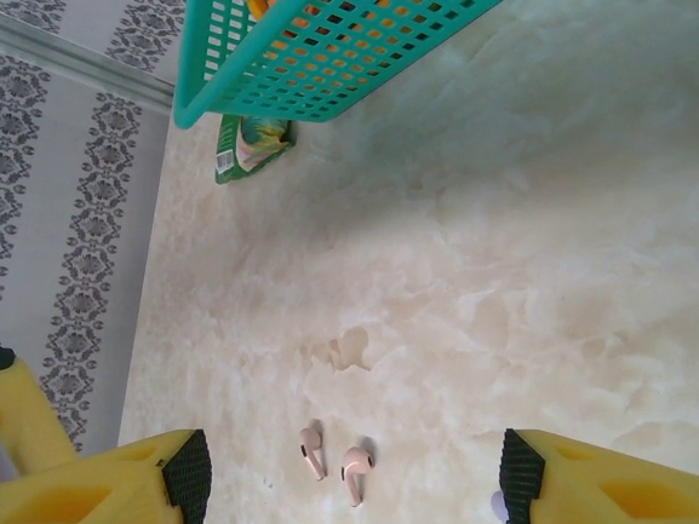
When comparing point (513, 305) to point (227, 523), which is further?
point (227, 523)

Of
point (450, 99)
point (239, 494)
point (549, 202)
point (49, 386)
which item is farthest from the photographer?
point (49, 386)

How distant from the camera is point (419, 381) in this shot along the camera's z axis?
9.84 inches

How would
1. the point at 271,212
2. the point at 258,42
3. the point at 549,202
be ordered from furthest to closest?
1. the point at 271,212
2. the point at 258,42
3. the point at 549,202

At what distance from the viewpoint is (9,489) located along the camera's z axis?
67mm

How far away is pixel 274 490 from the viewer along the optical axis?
13.26 inches

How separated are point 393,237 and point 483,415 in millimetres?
118

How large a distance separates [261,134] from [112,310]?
1.559ft

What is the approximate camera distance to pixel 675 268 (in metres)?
0.166

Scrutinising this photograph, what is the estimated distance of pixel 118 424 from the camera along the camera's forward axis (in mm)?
724

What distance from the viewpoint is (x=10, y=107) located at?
0.689 meters

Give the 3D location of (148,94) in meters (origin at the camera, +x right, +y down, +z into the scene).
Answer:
(-0.335, -0.278, 0.798)

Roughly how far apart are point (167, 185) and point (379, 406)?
22.07 inches

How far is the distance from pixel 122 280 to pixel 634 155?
0.742 meters

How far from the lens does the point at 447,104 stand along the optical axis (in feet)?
0.895

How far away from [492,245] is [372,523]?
0.537 ft

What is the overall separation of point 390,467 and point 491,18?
0.818 ft

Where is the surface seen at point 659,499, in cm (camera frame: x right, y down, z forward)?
(4.5, 3.5, 6.8)

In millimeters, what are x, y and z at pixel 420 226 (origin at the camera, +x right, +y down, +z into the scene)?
(41, -20, 272)

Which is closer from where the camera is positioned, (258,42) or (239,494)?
(258,42)

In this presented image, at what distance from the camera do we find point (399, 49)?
0.919 ft

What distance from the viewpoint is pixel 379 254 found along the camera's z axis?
29.5 cm

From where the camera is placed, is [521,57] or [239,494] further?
[239,494]
